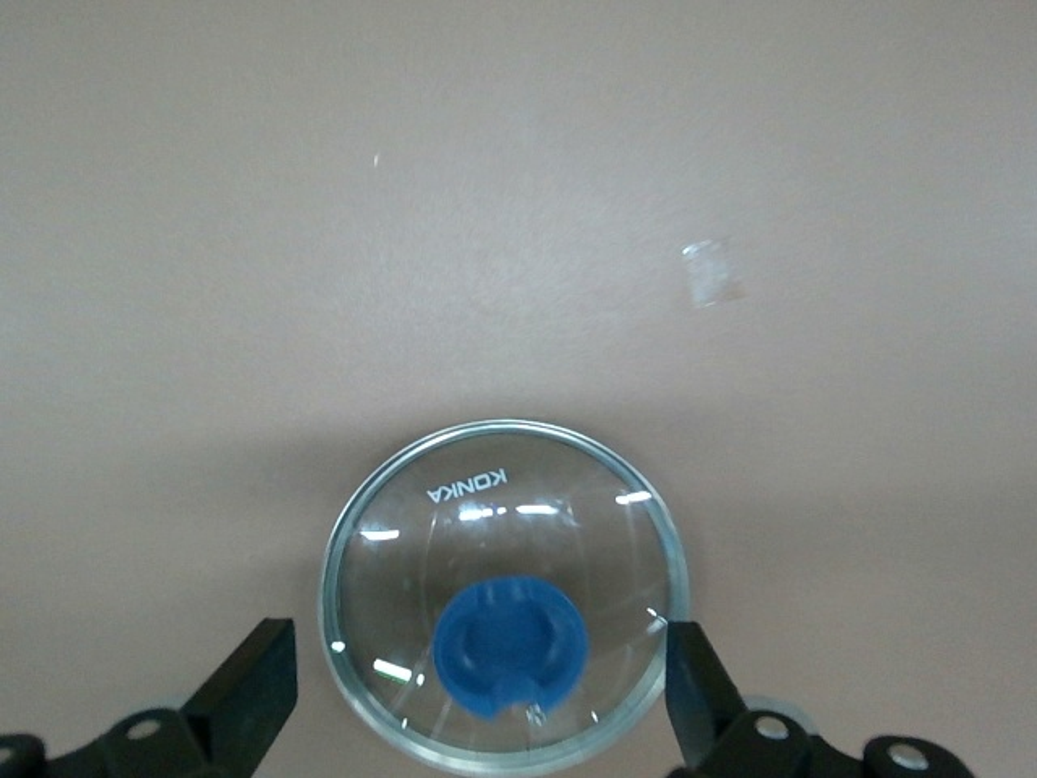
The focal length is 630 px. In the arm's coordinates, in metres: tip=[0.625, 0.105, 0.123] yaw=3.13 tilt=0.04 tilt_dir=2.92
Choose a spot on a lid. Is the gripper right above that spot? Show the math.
Lid: pixel (441, 587)
Going straight down, the gripper lands at: (492, 501)
Offset right in the picture ≈ -0.026 m
Offset up in the picture ≈ -0.041 m
Picture right, in the arm's axes = (cos(yaw), sin(yaw)) = (cos(3.13), sin(3.13)) = (-1.000, 0.012)
Picture up, in the arm's axes = (-sin(yaw), cos(yaw)) = (-0.012, -1.000)
Move = offset right × picture right + offset up × picture up = -0.026 × (-1.000, 0.012) + (-0.041) × (-0.012, -1.000) = (0.026, 0.041) m
Goal = tip + move = (0.625, 0.105) + (0.026, 0.041) = (0.651, 0.146) m
Length of the move = √(0.026² + 0.041²) = 0.049 m
Lined up (within 0.02 m)? 0.049 ≥ 0.02, so no
